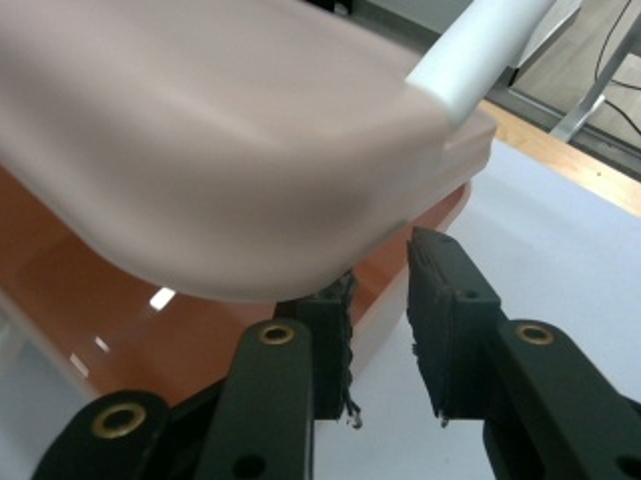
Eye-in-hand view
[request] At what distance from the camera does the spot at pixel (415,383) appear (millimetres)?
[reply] About 254 mm.
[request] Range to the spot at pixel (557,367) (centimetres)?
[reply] About 6 cm.
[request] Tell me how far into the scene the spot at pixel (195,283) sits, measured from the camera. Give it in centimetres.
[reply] About 7 cm.
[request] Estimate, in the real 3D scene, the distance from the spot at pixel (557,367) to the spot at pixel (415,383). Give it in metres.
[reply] About 0.21 m.
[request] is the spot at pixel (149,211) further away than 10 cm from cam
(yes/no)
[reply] No.
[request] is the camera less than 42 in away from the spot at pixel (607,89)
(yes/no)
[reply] No.
